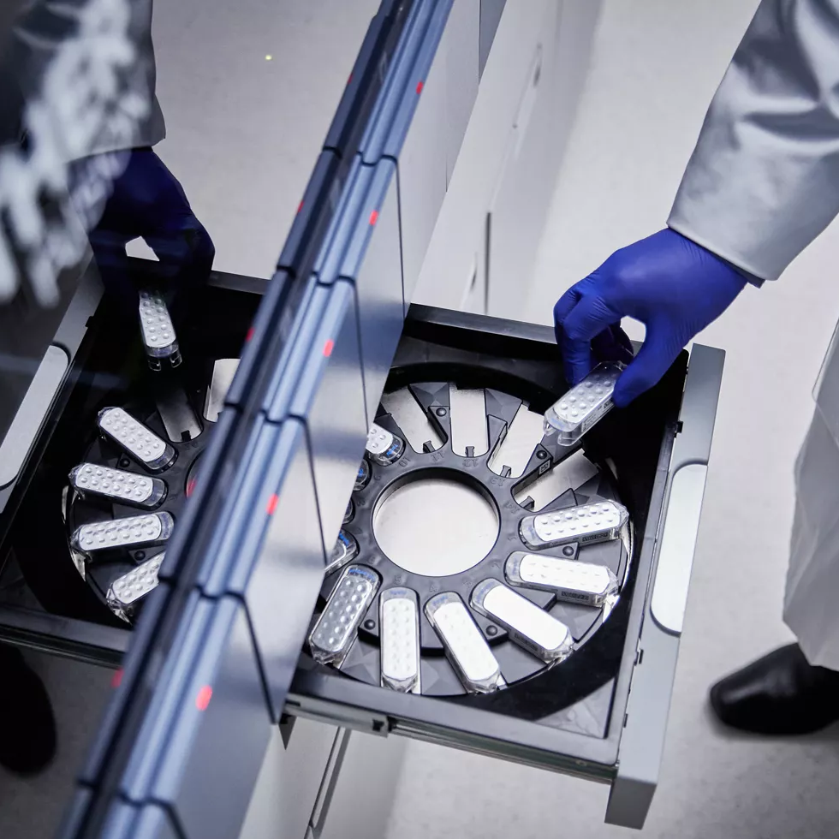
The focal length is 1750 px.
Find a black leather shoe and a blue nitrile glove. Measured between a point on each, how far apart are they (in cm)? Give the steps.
Black leather shoe: at (784, 695), depth ≈ 188.0 cm
Blue nitrile glove: at (645, 298), depth ≈ 142.3 cm
Gap across the image ≈ 46.2 cm
Depth gap = 188.0 − 142.3 = 45.7 cm
Total distance = √(gap across the image² + depth gap²) = √(46.2² + 45.7²) = 65.0 cm
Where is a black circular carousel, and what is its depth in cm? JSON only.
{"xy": [467, 550], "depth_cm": 128.7}
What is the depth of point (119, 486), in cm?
125.1
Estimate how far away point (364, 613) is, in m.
1.244
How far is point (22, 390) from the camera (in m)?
1.236
